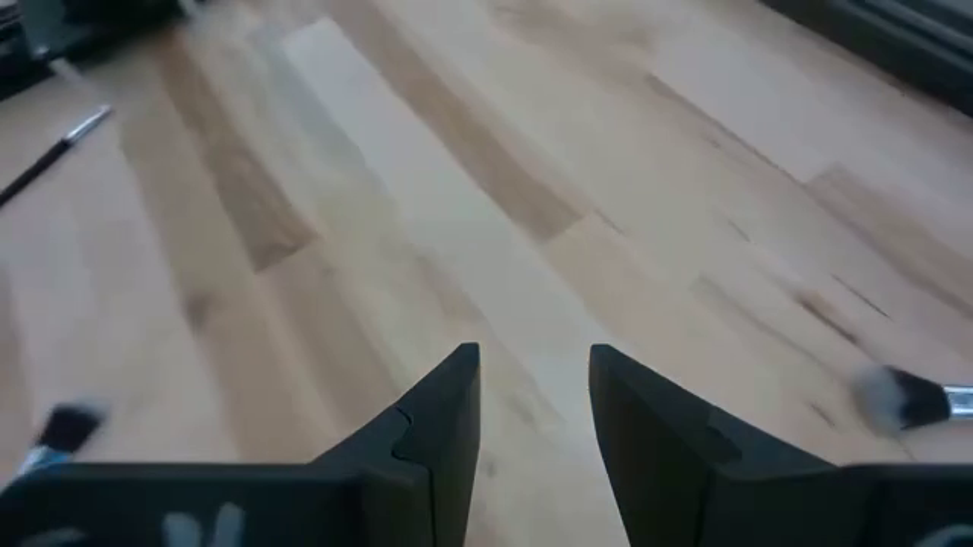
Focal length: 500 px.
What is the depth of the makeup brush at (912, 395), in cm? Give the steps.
Physical size ~ 2.1 cm
Edge pixels: (912, 374), (912, 427)
Size in the image = 427 - 374 = 53 px
Depth = focal length * physical size / size in the image = 500 * 2.1 / 53 = 19.8 cm
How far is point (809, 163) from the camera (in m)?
0.257
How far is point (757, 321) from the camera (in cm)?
22.3
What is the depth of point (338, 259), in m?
0.271
